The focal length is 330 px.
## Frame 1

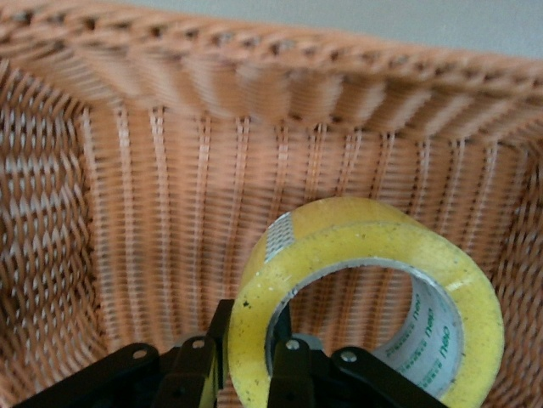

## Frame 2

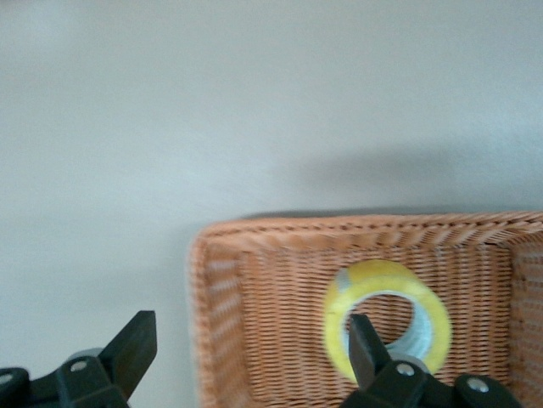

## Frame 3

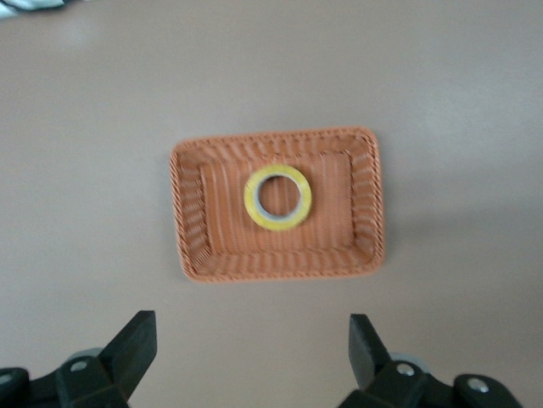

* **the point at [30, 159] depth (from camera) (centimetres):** 62
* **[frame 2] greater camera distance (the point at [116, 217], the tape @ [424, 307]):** point at [116, 217]
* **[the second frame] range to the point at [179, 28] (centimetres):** 34
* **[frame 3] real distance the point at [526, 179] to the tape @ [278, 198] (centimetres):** 44
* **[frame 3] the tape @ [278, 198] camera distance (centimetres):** 60
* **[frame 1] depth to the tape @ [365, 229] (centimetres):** 12
